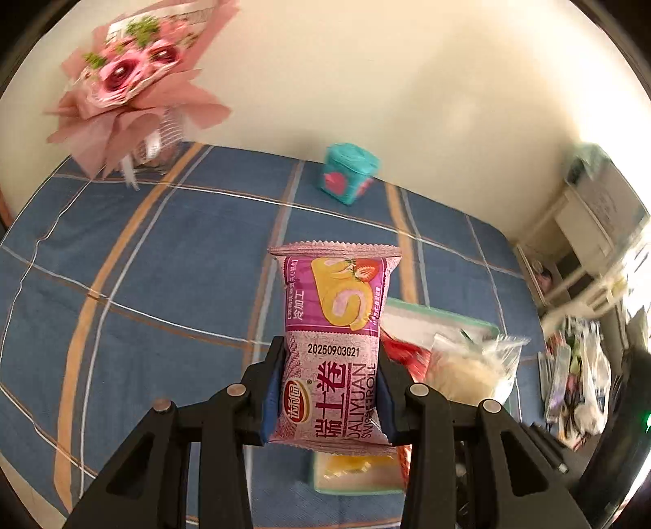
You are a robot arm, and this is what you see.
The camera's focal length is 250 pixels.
camera range to point (293, 109) - 39 cm.
point (360, 76) / point (199, 438) distance - 51 cm.
camera-to-point (420, 169) distance - 49 cm.
closest to lens, point (276, 477) or point (199, 438) - Point (199, 438).
closest to lens, point (359, 380) or point (178, 104) - Point (359, 380).
distance point (178, 104) to point (293, 109) - 23 cm.
distance camera to point (360, 76) - 34 cm.
